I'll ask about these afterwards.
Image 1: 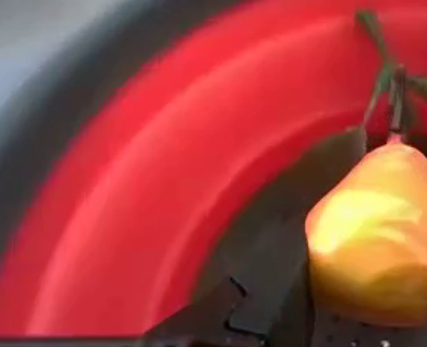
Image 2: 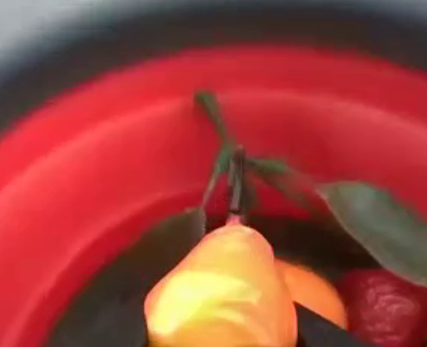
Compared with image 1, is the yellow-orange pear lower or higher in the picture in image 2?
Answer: lower
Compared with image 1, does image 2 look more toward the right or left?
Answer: right
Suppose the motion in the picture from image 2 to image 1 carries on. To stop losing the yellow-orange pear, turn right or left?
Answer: right
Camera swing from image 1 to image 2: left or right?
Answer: right
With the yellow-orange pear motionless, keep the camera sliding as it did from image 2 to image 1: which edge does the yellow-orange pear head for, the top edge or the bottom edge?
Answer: the top edge
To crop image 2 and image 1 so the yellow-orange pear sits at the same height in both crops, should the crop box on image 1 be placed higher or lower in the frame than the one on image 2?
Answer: higher
